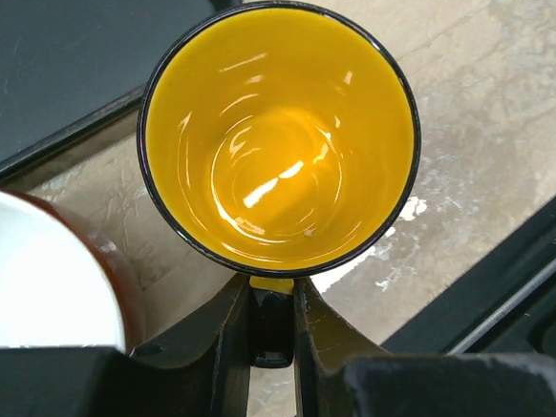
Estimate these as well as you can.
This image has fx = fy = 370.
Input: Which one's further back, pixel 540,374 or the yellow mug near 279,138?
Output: the yellow mug near 279,138
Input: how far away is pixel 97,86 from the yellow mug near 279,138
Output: 0.110 m
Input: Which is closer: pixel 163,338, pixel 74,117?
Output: pixel 163,338
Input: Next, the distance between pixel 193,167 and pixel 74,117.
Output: 0.096 m
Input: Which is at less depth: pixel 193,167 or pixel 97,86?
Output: pixel 193,167
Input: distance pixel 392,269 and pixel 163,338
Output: 0.155 m
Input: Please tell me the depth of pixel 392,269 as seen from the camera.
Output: 0.209 m
